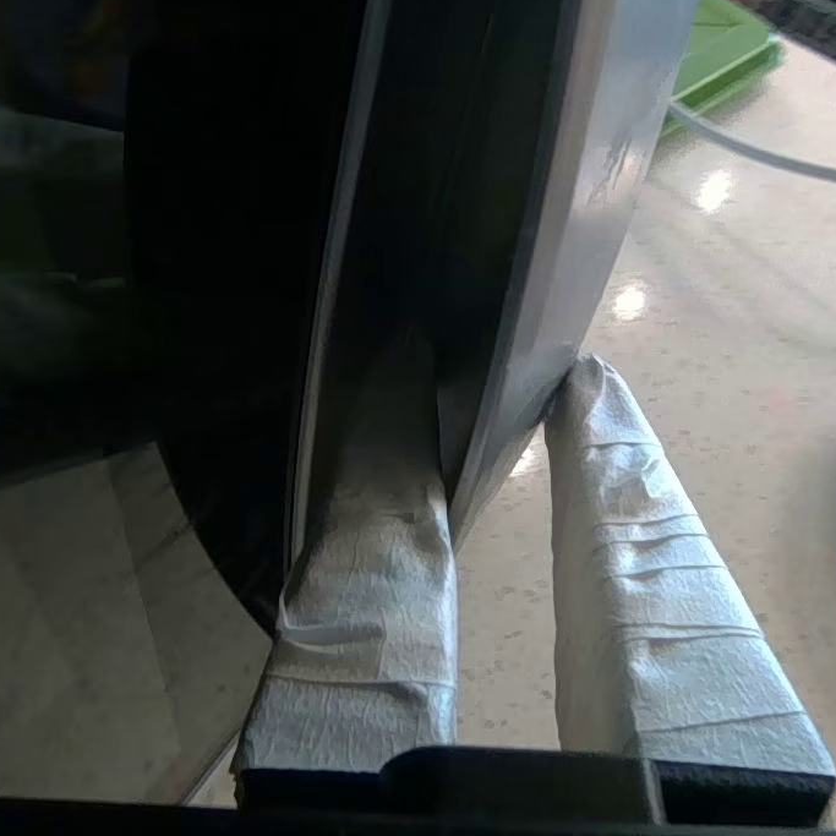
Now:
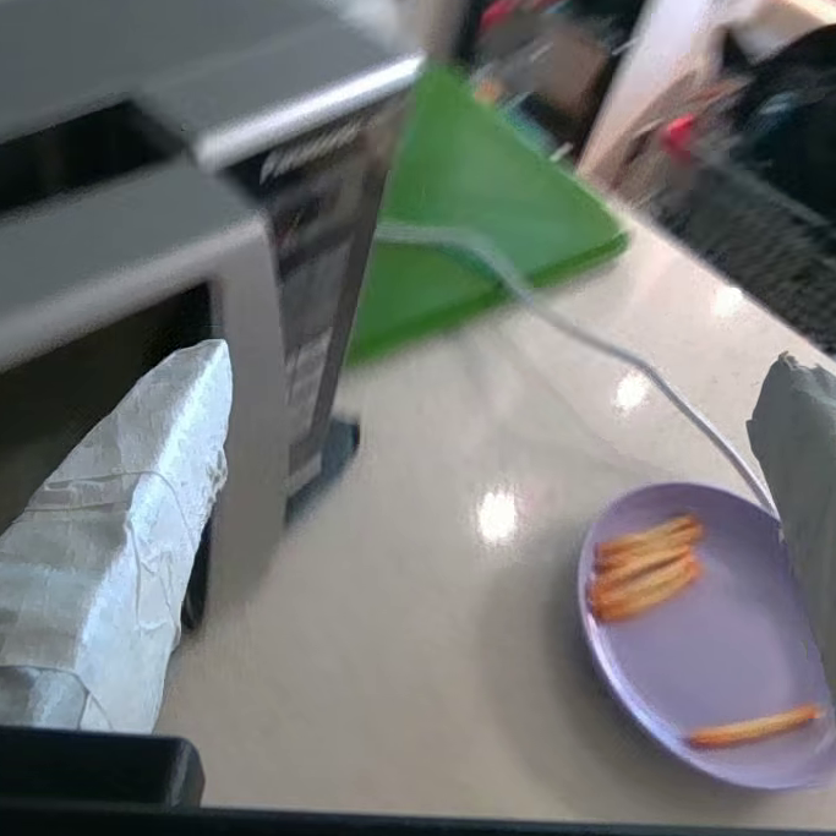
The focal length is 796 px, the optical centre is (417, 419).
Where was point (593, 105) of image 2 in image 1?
out of view
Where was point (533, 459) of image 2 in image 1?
[764, 348]
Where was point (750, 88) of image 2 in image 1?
out of view
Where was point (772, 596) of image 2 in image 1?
out of view
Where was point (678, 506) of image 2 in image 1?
out of view
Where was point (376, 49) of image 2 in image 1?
out of view
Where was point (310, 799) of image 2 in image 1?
out of view
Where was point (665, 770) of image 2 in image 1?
out of view
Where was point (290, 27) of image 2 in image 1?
out of view
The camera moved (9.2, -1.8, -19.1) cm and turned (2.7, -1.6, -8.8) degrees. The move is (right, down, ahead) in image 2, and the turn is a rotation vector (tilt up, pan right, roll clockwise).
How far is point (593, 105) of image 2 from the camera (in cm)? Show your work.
Same point in image 1: out of view, so can't triangulate
Estimated depth ≈ 146.2 cm
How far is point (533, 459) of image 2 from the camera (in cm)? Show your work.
Same point in image 1: (764, 348)
Lens distortion: small
Without the rotation = (764, 348) rotated by (-2.7, 1.6, 8.8) degrees = (794, 441)
Disparity in x = 794 - 533 = 261 px
Pixels from centre = 794 - 417 = 377 px
Depth = (focal length × move right - pixels from centre × move ahead) / disparity = (796 × 9.2 - 377 × (-19.1)) / 261 = (7323.2 - (-7200.7)) / 261 = 14523.9 / 261 = 55.6 cm
